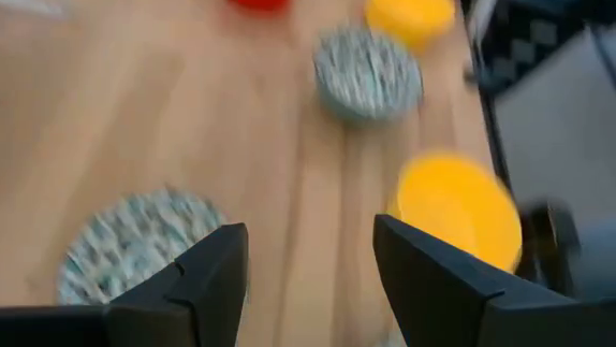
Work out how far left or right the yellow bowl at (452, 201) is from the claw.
Estimate: 0.17 m to the right.
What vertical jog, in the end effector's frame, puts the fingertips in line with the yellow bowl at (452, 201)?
It's 0.10 m down in the gripper's frame.
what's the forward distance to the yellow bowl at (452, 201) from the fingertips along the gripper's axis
Still 0.22 m.
